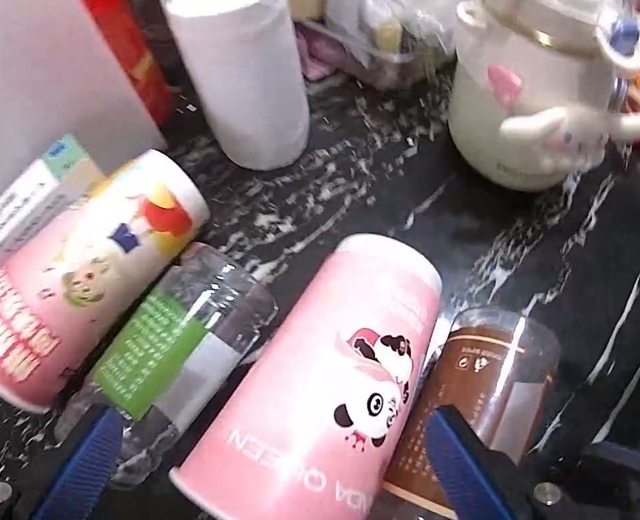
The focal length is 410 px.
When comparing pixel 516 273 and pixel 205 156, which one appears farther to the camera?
pixel 205 156

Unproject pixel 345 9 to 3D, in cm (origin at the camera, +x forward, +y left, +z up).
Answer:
(27.2, -2.4, 19.0)

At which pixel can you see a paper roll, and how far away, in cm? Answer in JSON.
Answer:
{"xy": [238, 63], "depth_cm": 21.3}

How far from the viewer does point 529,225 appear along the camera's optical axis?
0.258 meters

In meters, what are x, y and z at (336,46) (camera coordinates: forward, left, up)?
(0.308, -0.017, 0.175)

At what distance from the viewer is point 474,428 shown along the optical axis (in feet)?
0.496

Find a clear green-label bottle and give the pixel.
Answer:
[176, 346]

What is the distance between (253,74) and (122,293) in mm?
147

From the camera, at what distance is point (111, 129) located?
26.5cm

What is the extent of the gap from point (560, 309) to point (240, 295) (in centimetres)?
19.6

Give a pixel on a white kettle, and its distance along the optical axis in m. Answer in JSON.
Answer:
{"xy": [538, 77], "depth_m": 0.176}

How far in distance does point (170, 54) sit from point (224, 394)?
28.1 centimetres

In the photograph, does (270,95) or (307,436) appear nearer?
(307,436)

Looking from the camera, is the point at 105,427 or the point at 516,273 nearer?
the point at 105,427

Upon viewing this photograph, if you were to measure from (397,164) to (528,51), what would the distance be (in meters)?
0.133

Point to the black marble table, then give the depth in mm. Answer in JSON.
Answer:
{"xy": [583, 258], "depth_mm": 243}

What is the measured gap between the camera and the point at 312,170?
29.2 cm

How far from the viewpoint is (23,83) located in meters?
0.194

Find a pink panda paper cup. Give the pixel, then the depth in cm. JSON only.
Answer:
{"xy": [328, 394], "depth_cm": 14.7}

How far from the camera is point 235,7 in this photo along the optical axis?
17.9 centimetres

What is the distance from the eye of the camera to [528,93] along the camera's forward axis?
0.184 meters

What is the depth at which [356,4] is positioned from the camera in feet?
0.854
